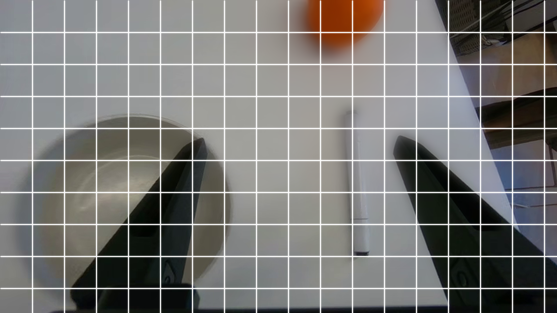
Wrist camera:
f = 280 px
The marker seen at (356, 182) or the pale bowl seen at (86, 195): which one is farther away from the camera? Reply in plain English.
Farther: the marker

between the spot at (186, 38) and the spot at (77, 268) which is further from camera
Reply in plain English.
The spot at (186, 38) is further away.

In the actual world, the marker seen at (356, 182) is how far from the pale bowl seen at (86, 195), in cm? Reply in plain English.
Roughly 24.0 cm in a straight line.

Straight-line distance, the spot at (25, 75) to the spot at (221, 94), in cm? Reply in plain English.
About 14.1 cm, straight-line.

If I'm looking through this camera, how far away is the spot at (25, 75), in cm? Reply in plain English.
Close to 19.9 cm.

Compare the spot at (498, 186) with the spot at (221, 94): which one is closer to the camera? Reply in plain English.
The spot at (221, 94) is closest.

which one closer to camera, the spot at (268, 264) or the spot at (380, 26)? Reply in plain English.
The spot at (268, 264) is the nearer one.

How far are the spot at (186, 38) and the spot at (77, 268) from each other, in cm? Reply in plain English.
Estimated: 20.2 cm.

